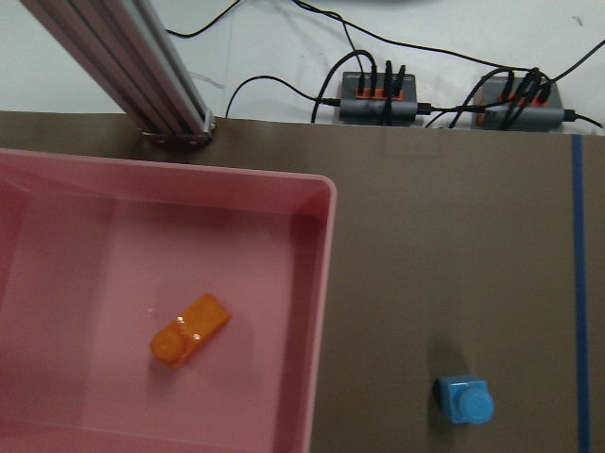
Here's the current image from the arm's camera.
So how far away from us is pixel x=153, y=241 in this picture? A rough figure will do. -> roughly 0.43 m
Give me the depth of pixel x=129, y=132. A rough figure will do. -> roughly 0.46 m
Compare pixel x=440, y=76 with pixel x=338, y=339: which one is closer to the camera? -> pixel x=338, y=339
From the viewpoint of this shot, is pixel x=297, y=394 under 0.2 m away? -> no
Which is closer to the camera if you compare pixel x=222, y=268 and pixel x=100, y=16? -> pixel x=100, y=16
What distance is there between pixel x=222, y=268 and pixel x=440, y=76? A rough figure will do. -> roughly 0.38 m
